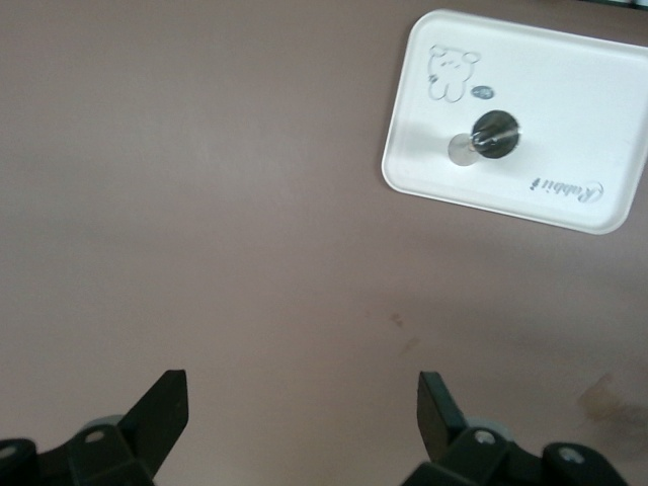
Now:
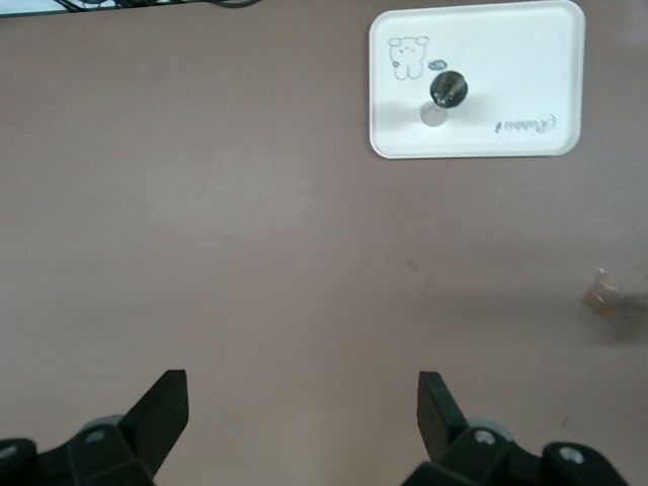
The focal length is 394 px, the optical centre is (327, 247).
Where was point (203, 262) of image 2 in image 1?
[152, 262]
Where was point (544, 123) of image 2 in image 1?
[589, 191]
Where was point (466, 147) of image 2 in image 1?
[492, 199]
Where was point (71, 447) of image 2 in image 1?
on the gripper
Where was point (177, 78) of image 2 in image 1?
[162, 30]
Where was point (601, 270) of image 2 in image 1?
[608, 374]
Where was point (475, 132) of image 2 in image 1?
[507, 183]
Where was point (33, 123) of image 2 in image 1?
out of view
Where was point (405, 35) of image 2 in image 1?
[453, 46]
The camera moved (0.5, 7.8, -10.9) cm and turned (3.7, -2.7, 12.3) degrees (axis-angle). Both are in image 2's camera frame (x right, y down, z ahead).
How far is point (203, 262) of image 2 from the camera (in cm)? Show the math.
Same point in image 1: (152, 262)
Lens distortion: small
With the camera's turn undone = (152, 262) rotated by (-3.7, 2.7, -12.3) degrees = (182, 321)
Parallax in y = 321 - 262 = 59 px
Pixels from centre = 321 - 247 = 74 px
Depth = (focal length · move down - pixels from centre · move ahead) / parallax = (394 · 7.8 - 74 · (-10.9)) / 59 = (3073.2 - (-806.6)) / 59 = 3879.8 / 59 = 65.8 cm
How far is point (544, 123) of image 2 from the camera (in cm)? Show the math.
Same point in image 1: (589, 191)
Lens distortion: small
With the camera's turn undone = (589, 191) rotated by (-3.7, 2.7, -12.3) degrees = (597, 158)
Parallax in x = 597 - 544 = 53 px
Pixels from centre = 597 - 327 = 270 px
Depth = (focal length · move right - pixels from centre · move ahead) / parallax = (394 · 0.5 - 270 · (-10.9)) / 53 = (197 - (-2943)) / 53 = 3140 / 53 = 59.2 cm
